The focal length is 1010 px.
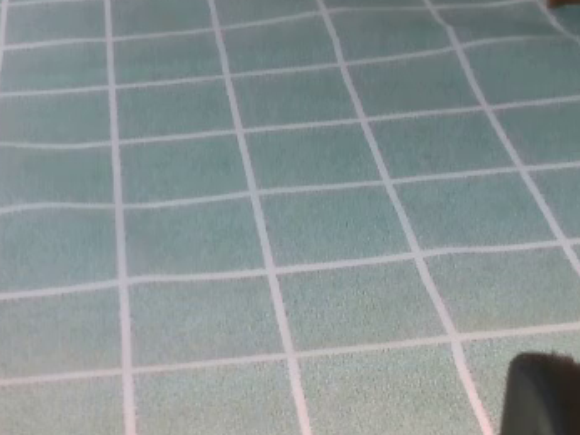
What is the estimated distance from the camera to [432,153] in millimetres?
362

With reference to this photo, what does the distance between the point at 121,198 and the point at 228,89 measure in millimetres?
74

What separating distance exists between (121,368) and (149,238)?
55 millimetres

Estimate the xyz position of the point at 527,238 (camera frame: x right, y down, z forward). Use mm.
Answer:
(74, 7, 330)

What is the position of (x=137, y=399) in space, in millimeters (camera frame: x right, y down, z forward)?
(-42, 50, 275)

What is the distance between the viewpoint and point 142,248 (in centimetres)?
32.1

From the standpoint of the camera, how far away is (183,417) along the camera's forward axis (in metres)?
0.271

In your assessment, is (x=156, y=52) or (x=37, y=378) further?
(x=156, y=52)

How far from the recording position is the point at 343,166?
13.98 inches

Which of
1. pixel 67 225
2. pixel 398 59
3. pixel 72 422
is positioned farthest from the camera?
pixel 398 59

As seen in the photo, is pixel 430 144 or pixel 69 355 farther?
pixel 430 144

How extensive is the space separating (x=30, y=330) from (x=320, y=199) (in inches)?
4.19

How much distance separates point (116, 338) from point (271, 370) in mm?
47

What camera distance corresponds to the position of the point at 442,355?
0.291 m

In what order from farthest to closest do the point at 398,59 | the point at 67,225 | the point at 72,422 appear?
the point at 398,59, the point at 67,225, the point at 72,422

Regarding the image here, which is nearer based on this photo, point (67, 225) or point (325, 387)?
point (325, 387)

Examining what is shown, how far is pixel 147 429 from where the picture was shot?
0.268 metres

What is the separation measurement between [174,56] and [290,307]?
0.147 meters

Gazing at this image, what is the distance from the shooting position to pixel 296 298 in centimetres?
30.6

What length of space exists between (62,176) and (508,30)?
0.640ft

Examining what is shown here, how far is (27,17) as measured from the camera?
1.408 ft

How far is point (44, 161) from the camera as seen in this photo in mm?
354

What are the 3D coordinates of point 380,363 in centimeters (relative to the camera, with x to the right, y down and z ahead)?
(2.5, 4.1, 28.8)
